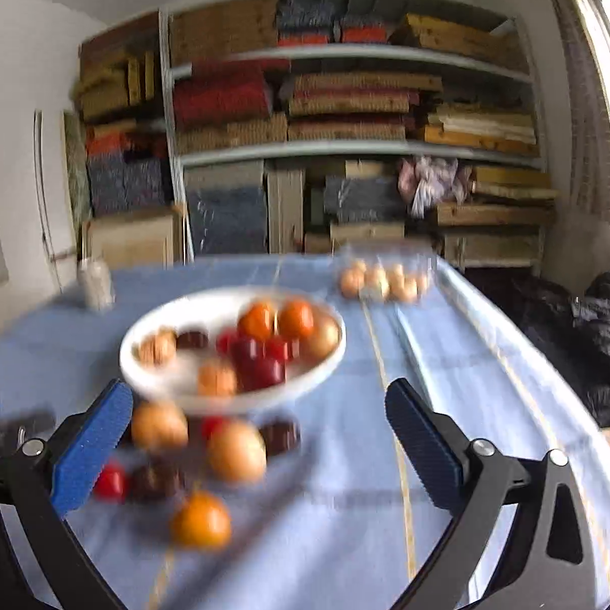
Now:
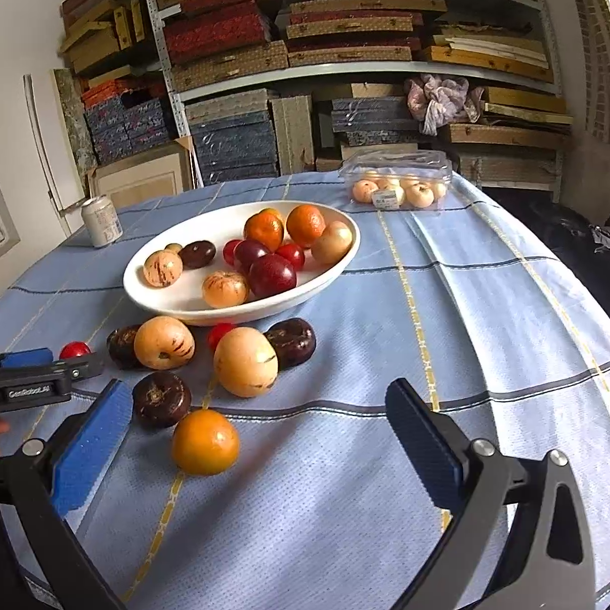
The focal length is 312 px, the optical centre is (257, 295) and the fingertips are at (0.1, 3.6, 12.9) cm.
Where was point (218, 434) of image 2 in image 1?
[211, 510]
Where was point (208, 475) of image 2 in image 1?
[202, 551]
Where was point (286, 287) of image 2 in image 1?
[275, 382]
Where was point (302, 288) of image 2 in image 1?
[289, 384]
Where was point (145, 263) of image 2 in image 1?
[141, 341]
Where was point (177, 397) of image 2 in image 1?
[173, 482]
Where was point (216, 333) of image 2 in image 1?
[208, 421]
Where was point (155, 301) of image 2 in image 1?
[149, 381]
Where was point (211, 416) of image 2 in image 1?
[205, 495]
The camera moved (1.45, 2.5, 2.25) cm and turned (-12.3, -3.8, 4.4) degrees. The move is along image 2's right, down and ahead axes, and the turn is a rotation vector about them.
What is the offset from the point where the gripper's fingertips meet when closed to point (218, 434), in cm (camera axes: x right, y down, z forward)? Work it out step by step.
Match in image 1: (211, 510)
Lens distortion: significant, but it mostly cancels in the depth
With the camera's turn undone = (211, 510) rotated by (12.3, 3.8, -4.4) degrees = (248, 424)
Shift in x = 248 - 218 = 30 px
Pixels from centre = 248 - 257 = -9 px
Depth = (focal length · move right - pixels from centre · move ahead) / shift = (312 · 1.45 - (-9) · 2.25) / 30 = (452.4 - (-20.25)) / 30 = 472.65 / 30 = 15.8 cm
Right of the camera ≈ -2.1 cm
Down from the camera ≈ 7.6 cm
Offset = (right, down, depth) - fingertips = (-2.1, 7.6, 15.8) - (0.1, 3.6, 12.9) = (-2.2, 4.0, 2.9) cm
Is that point where the fingertips would close? no
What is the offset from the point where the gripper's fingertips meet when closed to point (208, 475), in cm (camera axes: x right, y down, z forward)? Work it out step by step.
Match in image 1: (202, 551)
Lens distortion: too large to triangulate
Estimated depth ≈ 15.1 cm
Right of the camera ≈ -2.7 cm
Down from the camera ≈ 10.0 cm
Offset = (right, down, depth) - fingertips = (-2.7, 10.0, 15.1) - (0.1, 3.6, 12.9) = (-2.8, 6.4, 2.2) cm
Is that point where the fingertips would close? no
